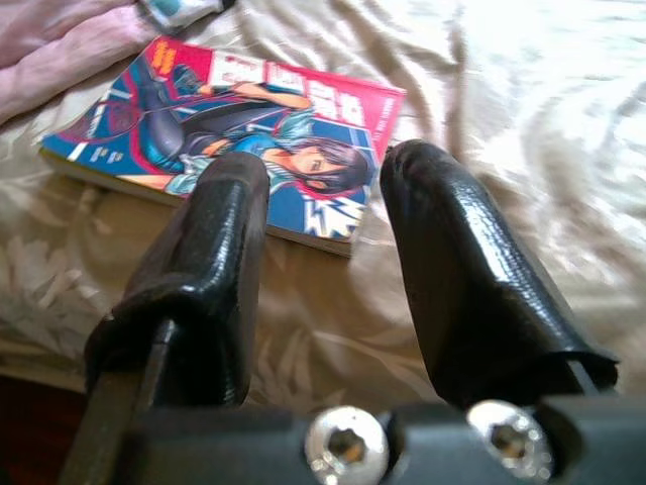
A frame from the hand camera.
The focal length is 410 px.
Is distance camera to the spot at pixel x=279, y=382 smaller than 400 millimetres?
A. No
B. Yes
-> B
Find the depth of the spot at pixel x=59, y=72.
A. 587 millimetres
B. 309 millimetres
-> B
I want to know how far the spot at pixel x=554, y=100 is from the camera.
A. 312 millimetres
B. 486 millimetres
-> A
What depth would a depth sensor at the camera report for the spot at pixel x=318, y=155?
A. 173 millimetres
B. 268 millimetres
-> B
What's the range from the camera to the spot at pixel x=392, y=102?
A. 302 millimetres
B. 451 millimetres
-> A
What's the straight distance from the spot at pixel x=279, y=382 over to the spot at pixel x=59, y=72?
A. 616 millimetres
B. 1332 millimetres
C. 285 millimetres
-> C
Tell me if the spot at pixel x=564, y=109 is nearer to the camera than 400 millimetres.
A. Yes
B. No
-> A
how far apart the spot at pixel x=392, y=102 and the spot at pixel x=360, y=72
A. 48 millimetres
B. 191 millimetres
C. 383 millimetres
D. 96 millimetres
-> A
